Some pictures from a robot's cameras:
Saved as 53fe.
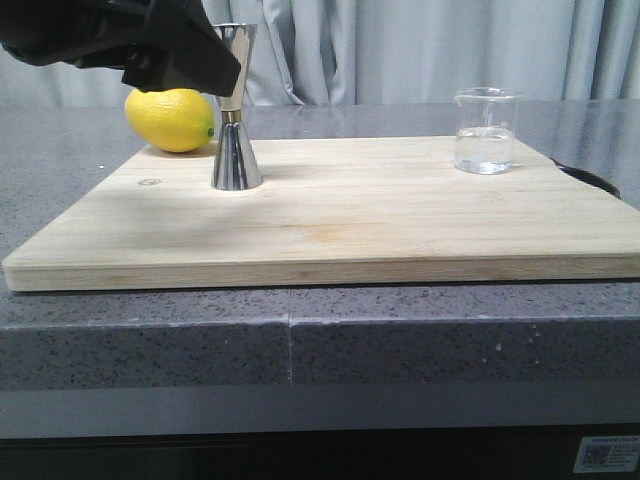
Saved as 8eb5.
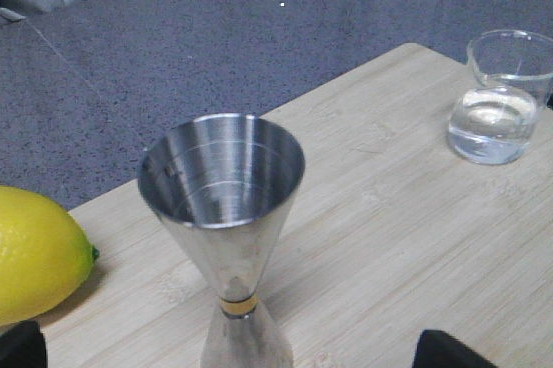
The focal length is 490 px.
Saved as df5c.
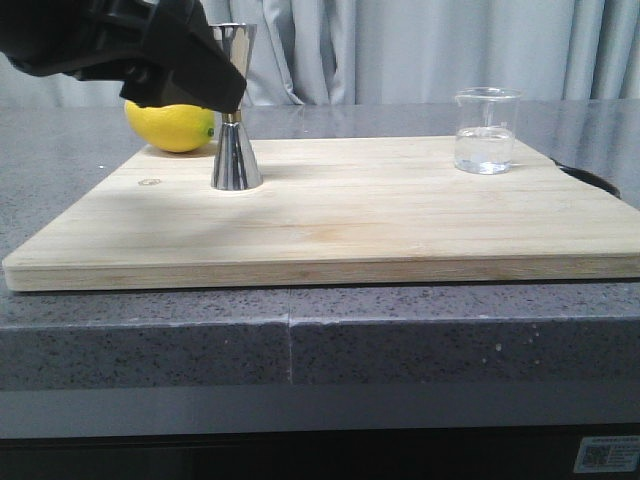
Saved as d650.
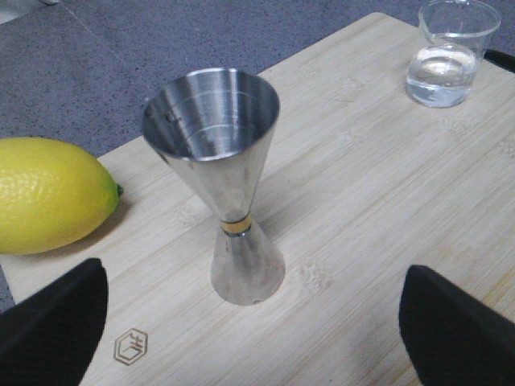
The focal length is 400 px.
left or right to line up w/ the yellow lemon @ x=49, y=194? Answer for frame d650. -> left
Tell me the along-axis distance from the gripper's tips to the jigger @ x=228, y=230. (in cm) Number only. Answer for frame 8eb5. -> 1.8
